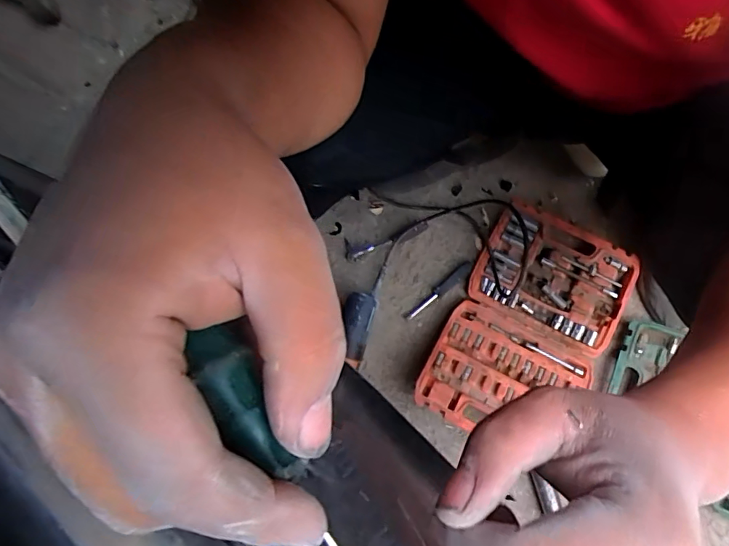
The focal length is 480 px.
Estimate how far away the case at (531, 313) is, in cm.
80.2
